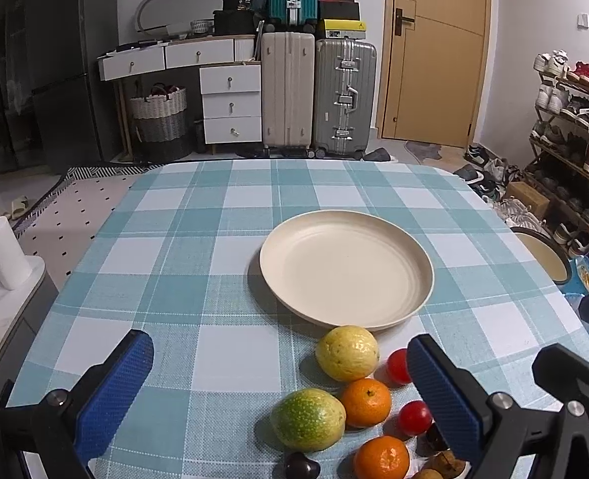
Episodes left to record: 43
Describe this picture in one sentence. A robot's gripper with dark blue fingers is over a table with a blue and white checked cloth, where an empty cream bowl sits near a group of round, fruit-like objects, with suitcases, drawers and shoe shelves in the background.
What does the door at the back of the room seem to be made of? Light brown wood
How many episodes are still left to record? 43 episodes
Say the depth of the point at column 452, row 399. 0.075 metres
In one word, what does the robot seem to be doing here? Sorting
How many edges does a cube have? 12 edges
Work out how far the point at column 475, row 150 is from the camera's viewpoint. 2.364 metres
